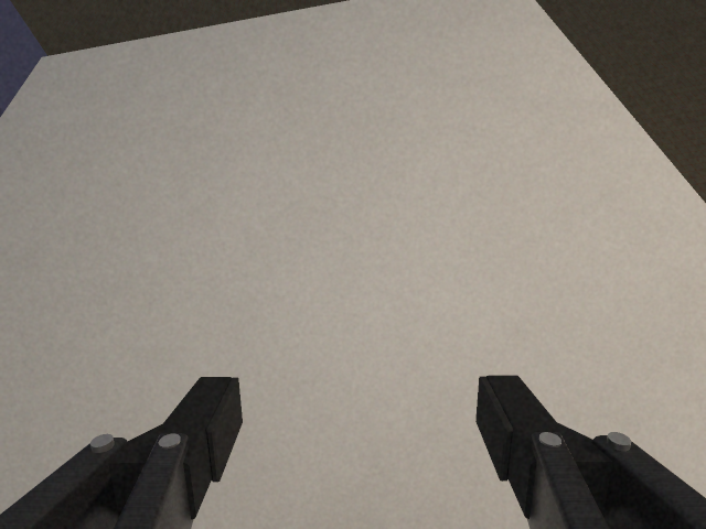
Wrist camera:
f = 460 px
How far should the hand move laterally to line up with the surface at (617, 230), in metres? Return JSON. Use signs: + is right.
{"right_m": 0.187}
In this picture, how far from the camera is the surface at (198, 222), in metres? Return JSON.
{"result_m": 0.394}
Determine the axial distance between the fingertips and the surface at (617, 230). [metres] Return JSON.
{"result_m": 0.206}
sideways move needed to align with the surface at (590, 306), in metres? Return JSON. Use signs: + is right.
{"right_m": 0.151}
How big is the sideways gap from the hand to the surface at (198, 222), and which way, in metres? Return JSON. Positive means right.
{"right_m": -0.138}
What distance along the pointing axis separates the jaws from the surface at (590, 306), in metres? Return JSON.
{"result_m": 0.158}
